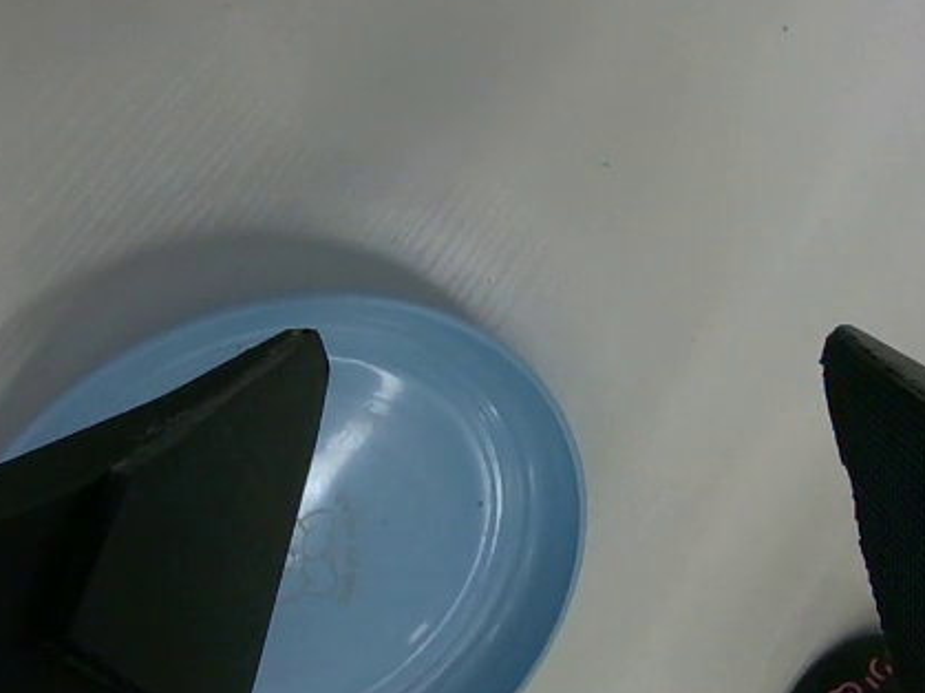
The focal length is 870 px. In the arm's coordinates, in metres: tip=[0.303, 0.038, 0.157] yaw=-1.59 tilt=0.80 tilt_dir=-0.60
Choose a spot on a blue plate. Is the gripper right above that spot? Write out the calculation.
Blue plate: at (440, 532)
Going straight down, the gripper lands at: (353, 211)
Offset right in the picture ≈ 0.024 m
Offset up in the picture ≈ -0.121 m
Picture right, in the arm's axes = (cos(yaw), sin(yaw)) = (cos(-1.59), sin(-1.59)) = (-0.019, -1.000)
Picture up, in the arm's axes = (-sin(yaw), cos(yaw)) = (1.000, -0.019)
Move = offset right * picture right + offset up * picture up = 0.024 * (-0.019, -1.000) + (-0.121) * (1.000, -0.019) = (-0.121, -0.022) m
Goal = tip + move = (0.303, 0.038) + (-0.121, -0.022) = (0.182, 0.016) m
Distance to move = sqrt((-0.121)^2 + (-0.022)^2) = 0.123 m
Lined up (within 0.02 m)? 0.123 >= 0.02, so no
